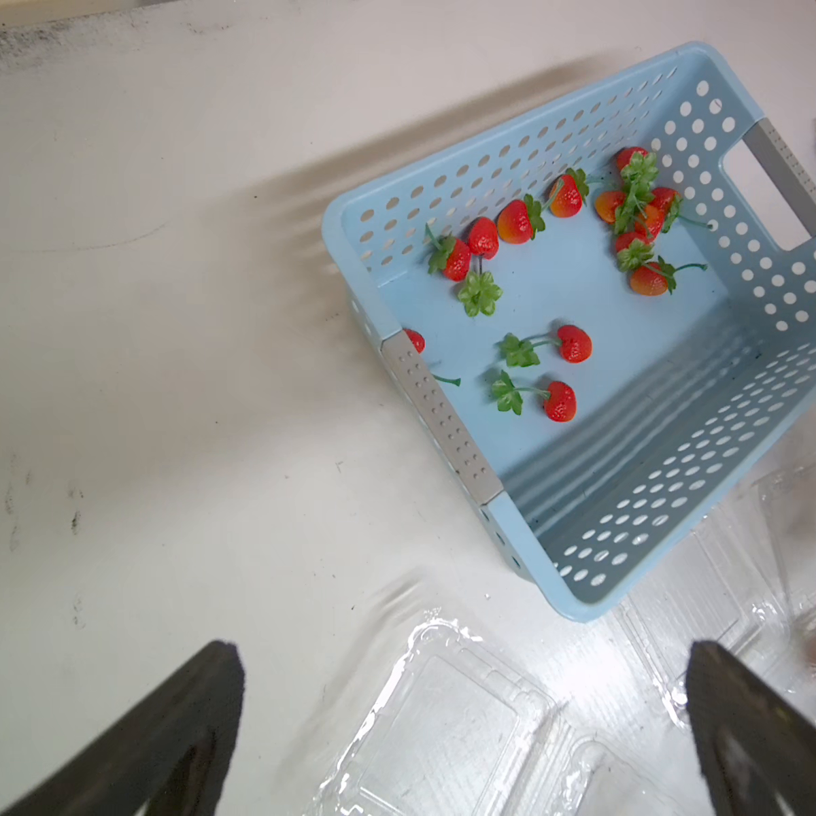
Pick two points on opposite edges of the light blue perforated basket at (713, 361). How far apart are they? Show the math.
Physical size ~ 20.8 cm
Edge pixels: (508, 122), (733, 484)
Size in the image = sqrt((733 - 508)**2 + (484 - 122)**2) = 426 px
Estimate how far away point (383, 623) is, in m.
0.248
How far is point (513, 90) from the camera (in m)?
0.360
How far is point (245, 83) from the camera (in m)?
0.305
